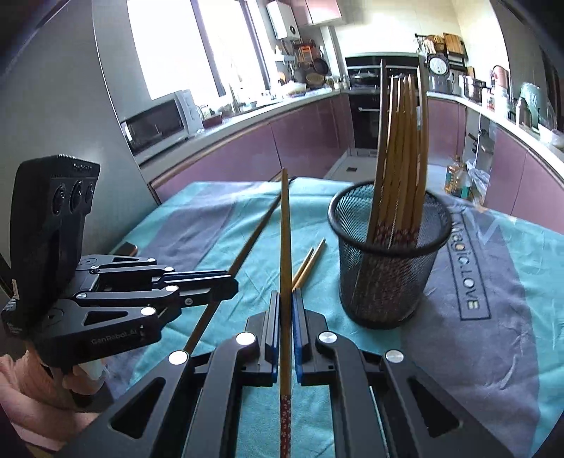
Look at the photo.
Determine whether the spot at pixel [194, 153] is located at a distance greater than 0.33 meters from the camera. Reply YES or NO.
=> YES
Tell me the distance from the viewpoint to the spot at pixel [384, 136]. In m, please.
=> Roughly 0.147 meters
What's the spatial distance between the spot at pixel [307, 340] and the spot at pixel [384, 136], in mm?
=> Roughly 160 millimeters
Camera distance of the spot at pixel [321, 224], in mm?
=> Roughly 289 millimeters
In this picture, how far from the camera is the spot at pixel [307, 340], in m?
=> Roughly 0.080 meters
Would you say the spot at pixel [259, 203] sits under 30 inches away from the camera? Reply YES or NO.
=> YES
